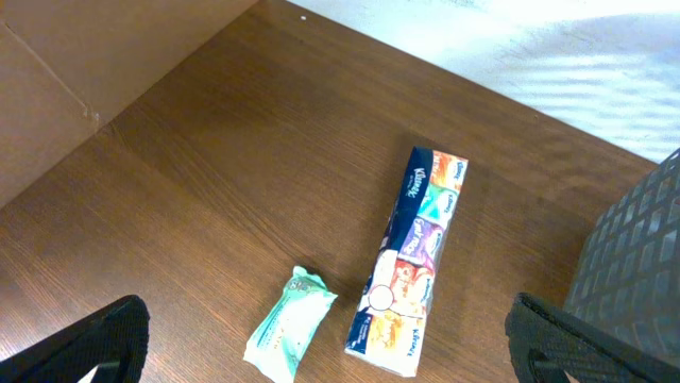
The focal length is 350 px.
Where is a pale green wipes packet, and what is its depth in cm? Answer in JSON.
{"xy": [279, 339], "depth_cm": 37.2}
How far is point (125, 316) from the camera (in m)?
0.08
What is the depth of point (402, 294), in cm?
36.5
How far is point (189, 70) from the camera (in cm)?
61.3
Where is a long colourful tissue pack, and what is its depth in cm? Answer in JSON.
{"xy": [386, 336], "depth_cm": 34.9}
